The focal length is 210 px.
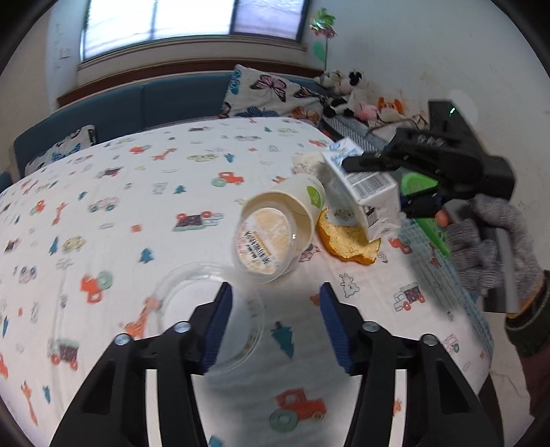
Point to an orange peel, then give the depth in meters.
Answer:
(347, 241), 0.213 meters

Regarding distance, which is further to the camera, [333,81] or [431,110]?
[333,81]

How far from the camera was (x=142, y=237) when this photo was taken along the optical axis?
0.201 metres

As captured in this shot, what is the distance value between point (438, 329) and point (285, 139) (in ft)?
1.413

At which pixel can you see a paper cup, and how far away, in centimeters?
[303, 203], 16.5 centimeters

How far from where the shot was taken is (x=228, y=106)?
961 millimetres

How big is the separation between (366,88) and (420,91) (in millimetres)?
376

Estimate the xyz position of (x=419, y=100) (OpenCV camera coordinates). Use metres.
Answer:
(0.785, -0.723, 0.766)

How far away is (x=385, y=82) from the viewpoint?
0.904 metres

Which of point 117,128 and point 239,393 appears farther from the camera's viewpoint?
point 117,128

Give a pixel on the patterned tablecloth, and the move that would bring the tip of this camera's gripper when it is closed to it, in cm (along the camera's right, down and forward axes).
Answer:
(120, 206), offset (-20.2, -7.1, 9.3)

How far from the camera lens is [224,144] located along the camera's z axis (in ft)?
1.181

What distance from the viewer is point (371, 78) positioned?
972mm

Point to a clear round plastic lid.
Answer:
[182,296]

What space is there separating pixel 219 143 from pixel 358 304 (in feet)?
1.147

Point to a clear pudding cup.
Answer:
(265, 244)

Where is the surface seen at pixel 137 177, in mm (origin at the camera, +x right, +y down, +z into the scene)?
(-210, -87, 267)

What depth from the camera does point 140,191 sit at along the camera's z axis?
247mm

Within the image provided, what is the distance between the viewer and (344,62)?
42.84 inches

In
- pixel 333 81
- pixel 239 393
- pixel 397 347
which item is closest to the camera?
pixel 397 347

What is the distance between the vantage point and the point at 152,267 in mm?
180
